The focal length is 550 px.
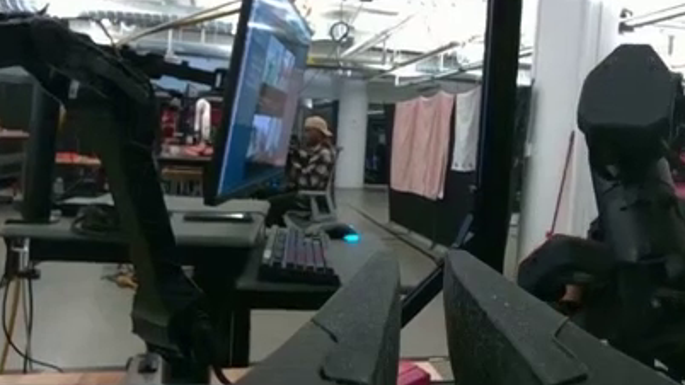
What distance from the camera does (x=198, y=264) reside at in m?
1.09

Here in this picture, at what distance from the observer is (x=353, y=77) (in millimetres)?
5302

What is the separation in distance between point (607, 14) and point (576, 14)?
0.855ft

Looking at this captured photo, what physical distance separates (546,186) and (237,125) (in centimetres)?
345.7

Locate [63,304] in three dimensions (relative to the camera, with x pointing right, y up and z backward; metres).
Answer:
(-1.689, -0.676, -3.453)

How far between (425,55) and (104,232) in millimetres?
4442

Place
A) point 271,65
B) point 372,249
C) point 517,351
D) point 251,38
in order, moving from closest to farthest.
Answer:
1. point 517,351
2. point 251,38
3. point 271,65
4. point 372,249

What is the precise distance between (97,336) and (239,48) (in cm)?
261.0

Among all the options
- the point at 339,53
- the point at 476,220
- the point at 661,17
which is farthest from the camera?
the point at 339,53

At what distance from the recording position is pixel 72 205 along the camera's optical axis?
116.7 cm

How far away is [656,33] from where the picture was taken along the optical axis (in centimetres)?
435.5

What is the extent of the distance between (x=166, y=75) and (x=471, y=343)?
120.6 centimetres

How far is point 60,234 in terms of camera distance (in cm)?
103.3

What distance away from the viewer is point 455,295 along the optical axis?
0.09 meters

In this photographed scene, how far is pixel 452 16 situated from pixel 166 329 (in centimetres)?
482.0

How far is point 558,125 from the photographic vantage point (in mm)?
3896

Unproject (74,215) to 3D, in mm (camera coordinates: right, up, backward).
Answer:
(-547, -46, -1157)

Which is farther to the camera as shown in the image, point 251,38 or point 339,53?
point 339,53

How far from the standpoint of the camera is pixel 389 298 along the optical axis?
8.2 cm

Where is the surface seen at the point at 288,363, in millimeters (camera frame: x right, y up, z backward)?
(-6, -20, -64)

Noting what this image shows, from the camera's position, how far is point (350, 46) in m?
5.15

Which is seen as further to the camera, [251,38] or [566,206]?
[566,206]

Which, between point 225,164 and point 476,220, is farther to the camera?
point 225,164
